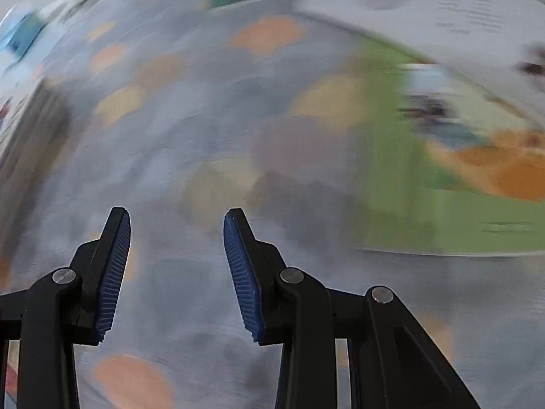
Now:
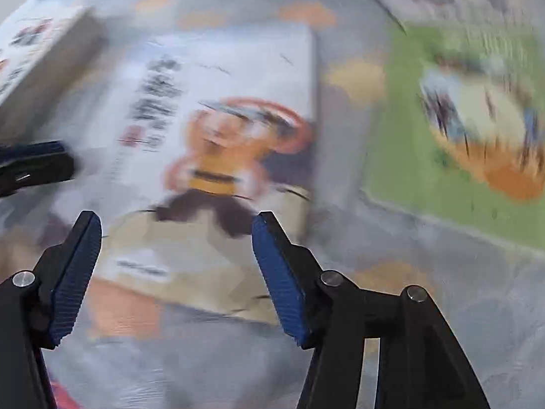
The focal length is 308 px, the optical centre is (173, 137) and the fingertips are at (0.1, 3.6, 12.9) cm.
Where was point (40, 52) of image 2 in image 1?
[7, 140]
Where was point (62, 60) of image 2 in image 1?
[30, 141]
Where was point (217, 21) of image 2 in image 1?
[174, 63]
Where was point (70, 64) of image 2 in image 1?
[40, 143]
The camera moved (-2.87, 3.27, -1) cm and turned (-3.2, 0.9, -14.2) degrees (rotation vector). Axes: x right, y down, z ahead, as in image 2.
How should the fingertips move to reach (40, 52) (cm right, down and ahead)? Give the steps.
In image 1: (7, 140)
Lens distortion: too large to triangulate
Depth ≈ 29.0 cm
Right of the camera ≈ -13.9 cm
Down from the camera ≈ -8.9 cm
Offset = (right, down, depth) − fingertips = (-13.9, -8.9, 29.0) − (0.1, 3.6, 12.9) = (-14.0, -12.5, 16.1) cm
Would the fingertips close on that exact spot? no
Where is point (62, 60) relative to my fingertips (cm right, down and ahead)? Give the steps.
In image 1: (30, 141)
Lens distortion: significant, but it mostly cancels in the depth
With the camera's turn undone = (30, 141) rotated by (3.2, -0.9, 14.2) degrees = (29, 88)
Shift in x = 29 − 62 = -33 px
Pixels from centre = 29 − 173 = -144 px
Depth = (focal length × move right − pixels from centre × move ahead) ÷ shift = (308 × (-2.87) − (-144) × (-1)) ÷ (-33) = (-883.96 − 144) ÷ (-33) = -1027.96 ÷ (-33) = 31.2 cm
Right of the camera ≈ -12.1 cm
Down from the camera ≈ -8.5 cm
Offset = (right, down, depth) − fingertips = (-12.1, -8.5, 31.2) − (0.1, 3.6, 12.9) = (-12.2, -12.1, 18.3) cm
Would the fingertips close on that exact spot? no
